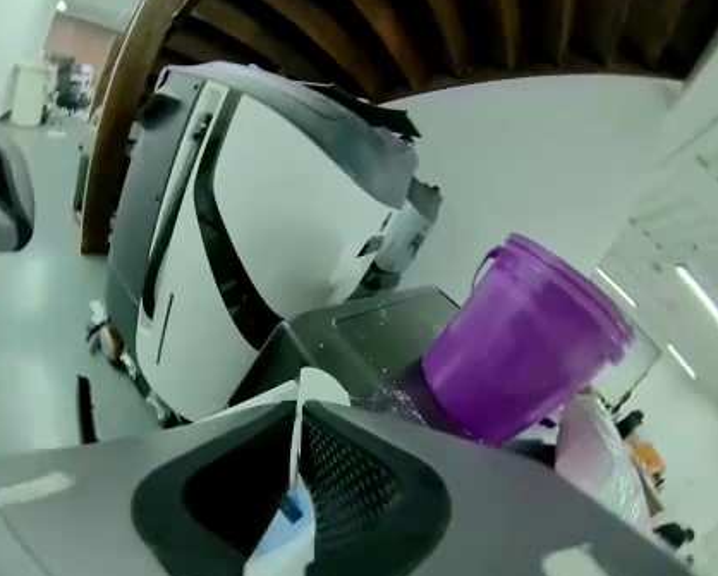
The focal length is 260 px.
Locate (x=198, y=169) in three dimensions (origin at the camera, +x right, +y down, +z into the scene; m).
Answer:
(-0.289, -0.221, 0.390)

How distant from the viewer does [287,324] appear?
0.212 m

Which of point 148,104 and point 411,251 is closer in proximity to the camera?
point 148,104

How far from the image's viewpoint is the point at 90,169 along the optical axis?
731mm

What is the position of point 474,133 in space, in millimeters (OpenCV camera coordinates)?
(663, -827, 1277)

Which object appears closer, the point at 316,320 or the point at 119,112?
the point at 316,320

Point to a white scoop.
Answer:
[273,568]

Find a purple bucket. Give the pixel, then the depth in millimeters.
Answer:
(523, 344), 204 millimeters

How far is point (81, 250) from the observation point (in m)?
0.900

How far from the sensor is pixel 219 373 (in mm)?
499

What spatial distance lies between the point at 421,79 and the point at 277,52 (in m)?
0.847

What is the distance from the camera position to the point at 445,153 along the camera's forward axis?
1367 millimetres

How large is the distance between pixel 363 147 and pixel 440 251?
1208mm

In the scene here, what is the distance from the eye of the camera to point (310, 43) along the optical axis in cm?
99.6

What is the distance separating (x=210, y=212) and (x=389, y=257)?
33.13 inches

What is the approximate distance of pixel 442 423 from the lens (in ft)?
0.718

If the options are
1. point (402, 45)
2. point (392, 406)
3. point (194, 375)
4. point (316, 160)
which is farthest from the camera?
point (402, 45)

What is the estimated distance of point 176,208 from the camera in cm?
41.7

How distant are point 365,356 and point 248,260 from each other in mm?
297
